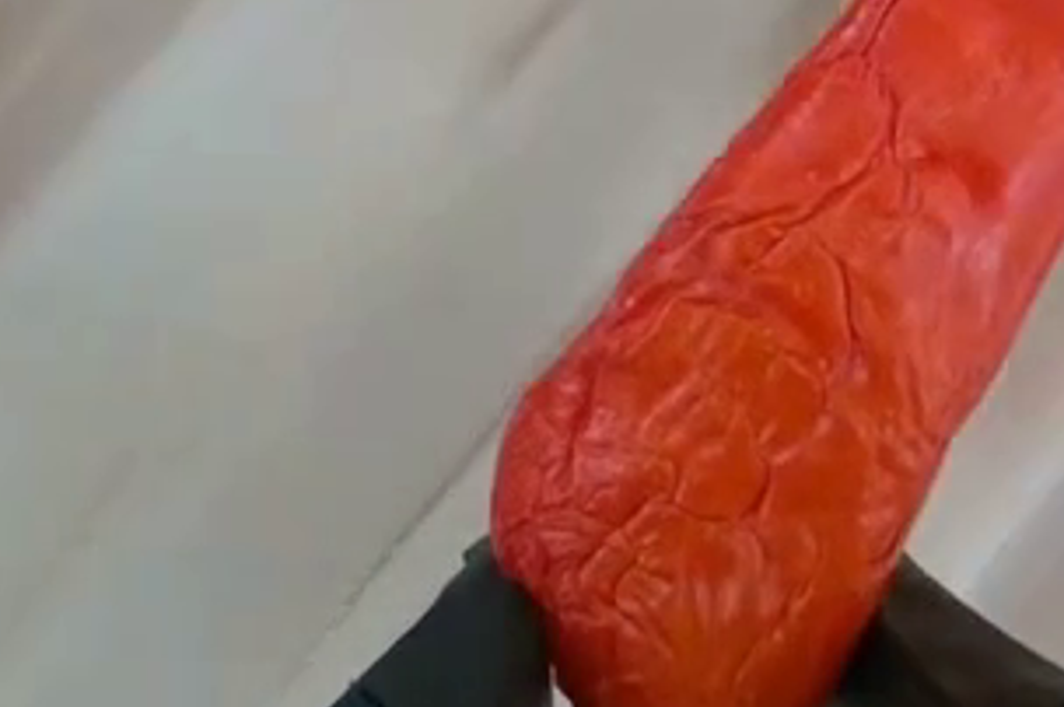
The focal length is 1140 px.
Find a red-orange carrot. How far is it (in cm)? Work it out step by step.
Location: (911, 225)
Opposite edges: (742, 127), (1035, 293)
Apparent size = √((1035 − 742)² + (293 − 127)²) = 337 px
Real size ≈ 2.7 cm
Depth = focal length × real size / apparent size = 1140 × 2.7 / 337 = 9.1 cm
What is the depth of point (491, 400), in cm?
21.2
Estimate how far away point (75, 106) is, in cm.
20.7
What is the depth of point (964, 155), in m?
0.09
